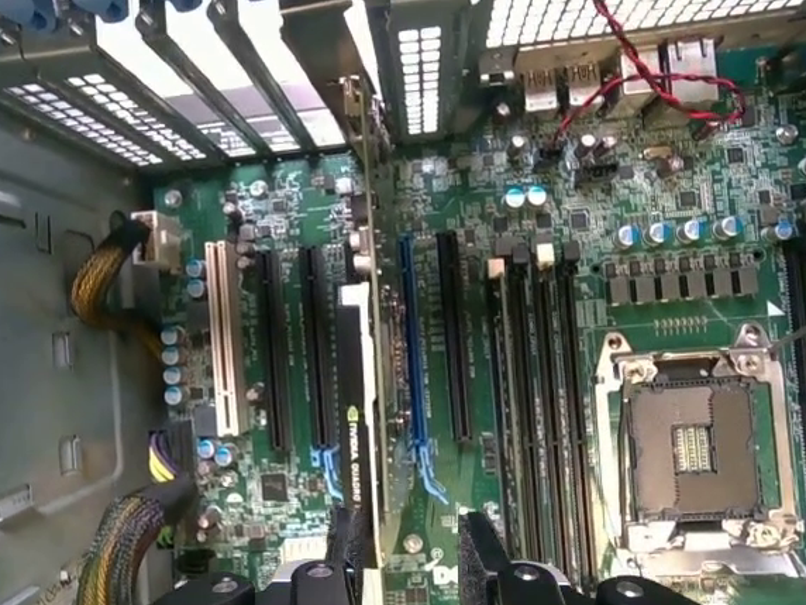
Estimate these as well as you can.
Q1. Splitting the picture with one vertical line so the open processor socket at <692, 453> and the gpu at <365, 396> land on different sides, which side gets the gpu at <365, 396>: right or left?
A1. left

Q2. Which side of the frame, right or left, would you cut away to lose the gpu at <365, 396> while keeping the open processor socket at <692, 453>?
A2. left

